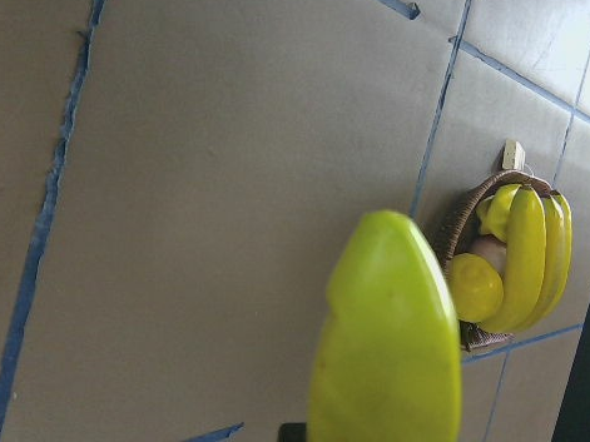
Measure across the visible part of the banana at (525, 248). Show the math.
True span ~ 16.0 cm
Endpoints: (502, 332), (539, 198)
Span in the image = sqrt((539 - 502)**2 + (332 - 198)**2) = 139 px
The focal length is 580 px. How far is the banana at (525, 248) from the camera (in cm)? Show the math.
Distance = focal length * true span / span in the image = 580 * 16.0 / 139 = 66.8 cm
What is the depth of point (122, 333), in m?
0.394
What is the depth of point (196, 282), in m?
0.433
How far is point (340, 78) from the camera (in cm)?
50.4
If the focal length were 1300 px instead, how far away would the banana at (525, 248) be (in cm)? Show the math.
Distance = focal length * true span / span in the image = 1300 * 16.0 / 139 = 149.6 cm
